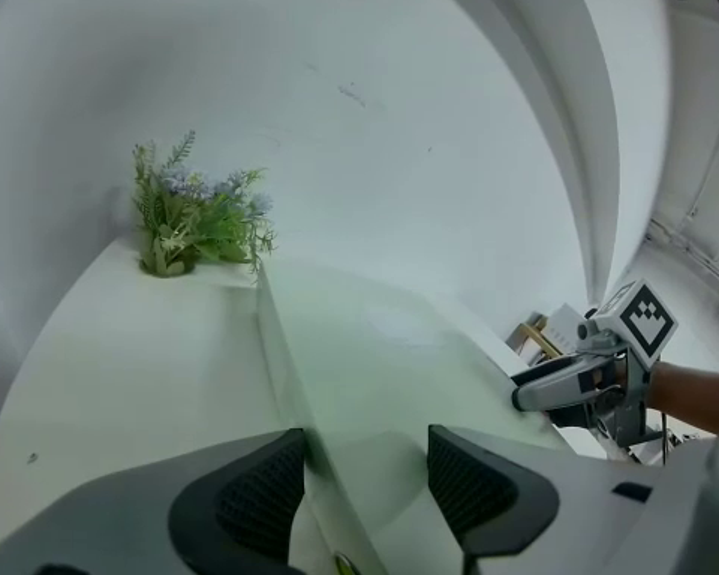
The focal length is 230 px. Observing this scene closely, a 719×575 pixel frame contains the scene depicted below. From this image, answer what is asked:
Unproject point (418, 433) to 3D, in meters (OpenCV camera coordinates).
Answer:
(0.033, 0.081, 0.109)

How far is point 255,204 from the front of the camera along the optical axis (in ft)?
0.96

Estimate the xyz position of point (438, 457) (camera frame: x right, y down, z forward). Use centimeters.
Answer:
(3.8, 8.0, 8.6)

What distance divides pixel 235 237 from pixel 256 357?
0.507 ft

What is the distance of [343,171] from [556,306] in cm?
197.3

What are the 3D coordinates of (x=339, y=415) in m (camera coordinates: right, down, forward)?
(-0.011, 0.065, 0.103)

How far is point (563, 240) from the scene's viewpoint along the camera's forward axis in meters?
0.88

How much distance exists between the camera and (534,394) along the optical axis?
16.1cm

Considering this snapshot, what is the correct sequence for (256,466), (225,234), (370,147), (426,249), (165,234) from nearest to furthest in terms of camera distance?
(256,466)
(165,234)
(225,234)
(370,147)
(426,249)

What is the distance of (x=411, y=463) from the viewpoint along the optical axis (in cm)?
9.4

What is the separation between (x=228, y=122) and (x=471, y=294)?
2.580 ft

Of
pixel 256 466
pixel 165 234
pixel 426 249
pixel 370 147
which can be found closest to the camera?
pixel 256 466

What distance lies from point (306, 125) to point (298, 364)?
0.33 meters

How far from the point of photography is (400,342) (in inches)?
6.79

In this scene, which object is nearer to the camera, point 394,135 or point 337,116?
point 337,116

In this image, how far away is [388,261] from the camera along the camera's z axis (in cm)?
49.9

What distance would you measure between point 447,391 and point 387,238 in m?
0.37

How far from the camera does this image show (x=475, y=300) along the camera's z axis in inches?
30.62

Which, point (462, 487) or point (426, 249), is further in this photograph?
point (426, 249)

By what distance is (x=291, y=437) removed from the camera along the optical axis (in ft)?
0.29

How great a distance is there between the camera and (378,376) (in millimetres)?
131

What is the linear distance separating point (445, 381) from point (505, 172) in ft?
1.94
